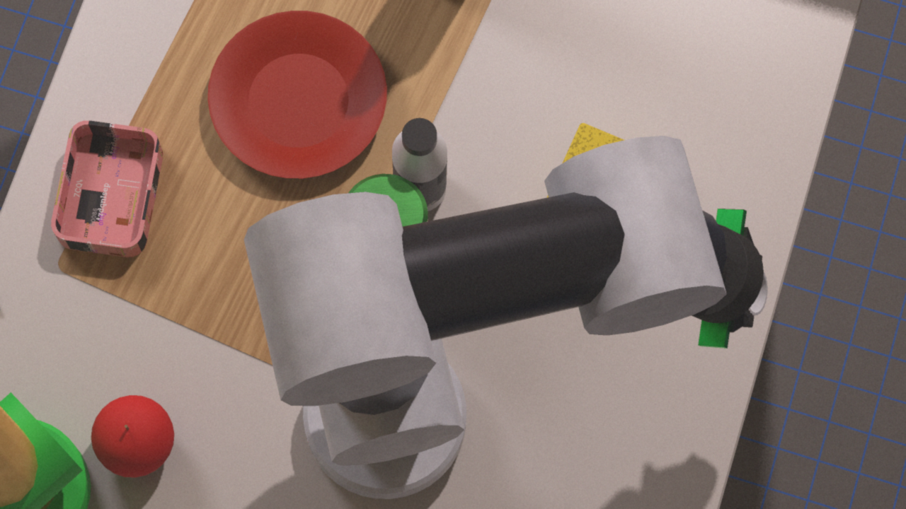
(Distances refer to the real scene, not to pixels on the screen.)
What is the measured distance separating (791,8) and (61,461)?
79.4 centimetres

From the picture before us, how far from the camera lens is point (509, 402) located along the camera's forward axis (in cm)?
188.2

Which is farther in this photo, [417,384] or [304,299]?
[417,384]

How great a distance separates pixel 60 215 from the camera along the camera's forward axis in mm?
1908

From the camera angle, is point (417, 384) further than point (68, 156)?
No

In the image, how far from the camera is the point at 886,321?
112.95 inches

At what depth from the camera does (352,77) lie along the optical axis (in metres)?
1.96

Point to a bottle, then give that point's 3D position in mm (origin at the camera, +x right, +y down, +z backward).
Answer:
(422, 159), at (-26, -81, -1812)

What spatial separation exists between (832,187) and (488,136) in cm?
108.7

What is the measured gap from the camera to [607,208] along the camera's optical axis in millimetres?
1531

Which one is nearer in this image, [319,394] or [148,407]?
[319,394]

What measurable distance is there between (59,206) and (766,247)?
63.7 cm

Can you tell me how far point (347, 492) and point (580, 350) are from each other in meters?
0.24

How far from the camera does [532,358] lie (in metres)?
1.89

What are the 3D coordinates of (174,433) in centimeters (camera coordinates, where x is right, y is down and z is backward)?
(-24.1, 15.5, -184.1)

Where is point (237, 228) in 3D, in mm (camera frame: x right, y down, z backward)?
(-195, -23, -1922)

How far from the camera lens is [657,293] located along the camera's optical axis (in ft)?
4.96

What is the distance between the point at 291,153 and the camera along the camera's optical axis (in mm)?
1935
